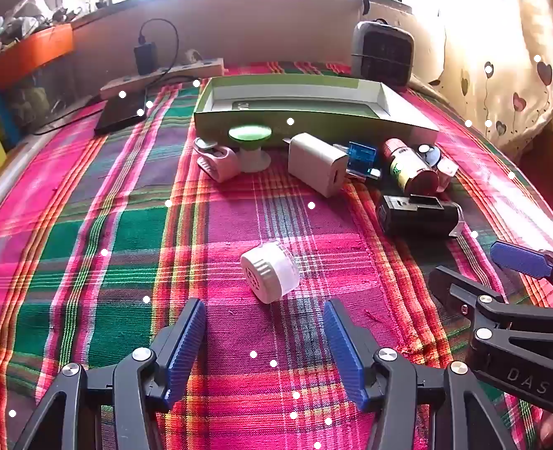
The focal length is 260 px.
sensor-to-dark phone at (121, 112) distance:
28.7 centimeters.
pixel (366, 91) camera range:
32.0 centimeters.
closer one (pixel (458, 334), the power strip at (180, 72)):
Pixel (458, 334).
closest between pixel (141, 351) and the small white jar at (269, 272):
Pixel (141, 351).
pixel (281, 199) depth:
18.0 centimeters.
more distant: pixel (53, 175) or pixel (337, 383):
Pixel (53, 175).
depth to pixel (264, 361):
10.5 centimeters.
